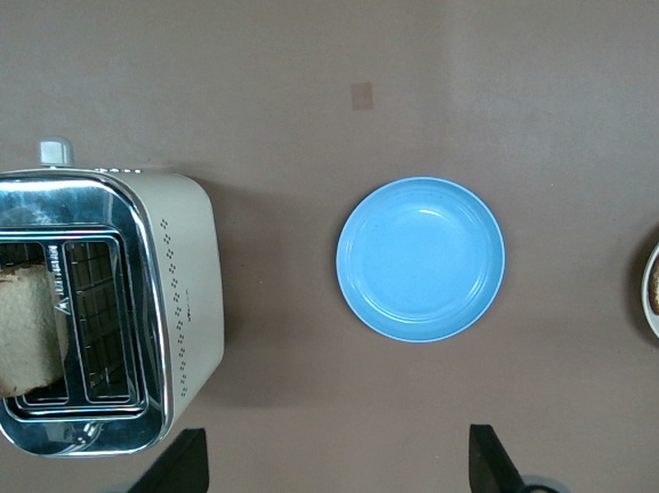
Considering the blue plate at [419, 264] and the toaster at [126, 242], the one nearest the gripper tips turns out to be the toaster.
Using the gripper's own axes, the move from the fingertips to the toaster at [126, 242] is 18.4 cm left, 6.7 cm up and 19.3 cm forward.
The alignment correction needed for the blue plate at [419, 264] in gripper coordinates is 7.1 cm right and 3.6 cm up.
